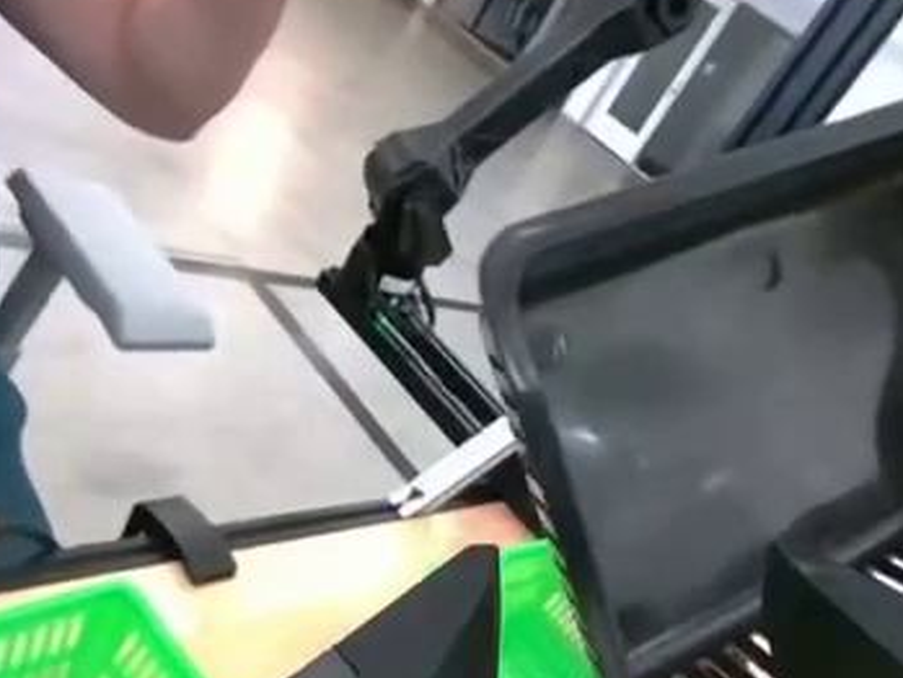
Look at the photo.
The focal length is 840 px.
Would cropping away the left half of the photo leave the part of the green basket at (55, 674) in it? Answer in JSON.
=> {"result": "no"}
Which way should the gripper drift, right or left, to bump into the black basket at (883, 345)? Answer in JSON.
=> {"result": "right"}
